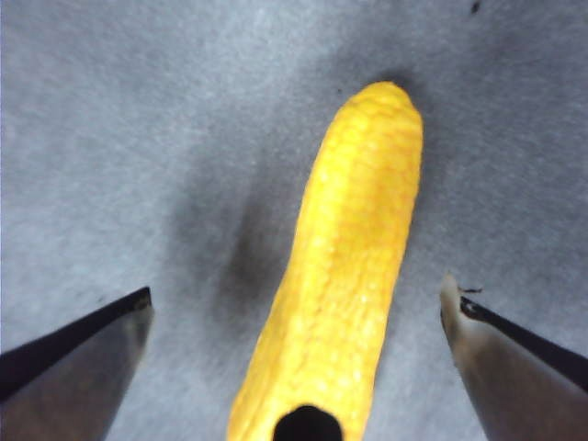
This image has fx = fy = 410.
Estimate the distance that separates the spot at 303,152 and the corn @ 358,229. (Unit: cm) I get 4.6 centimeters.
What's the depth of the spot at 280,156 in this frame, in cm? 15.0 centimeters.
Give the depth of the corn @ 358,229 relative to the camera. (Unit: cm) Approximately 11.7 centimeters.
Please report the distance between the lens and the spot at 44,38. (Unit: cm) Depth: 14.5 centimeters.
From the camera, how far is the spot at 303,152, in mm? Roughly 150 millimeters from the viewpoint.
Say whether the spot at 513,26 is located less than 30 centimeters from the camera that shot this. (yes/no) Yes.
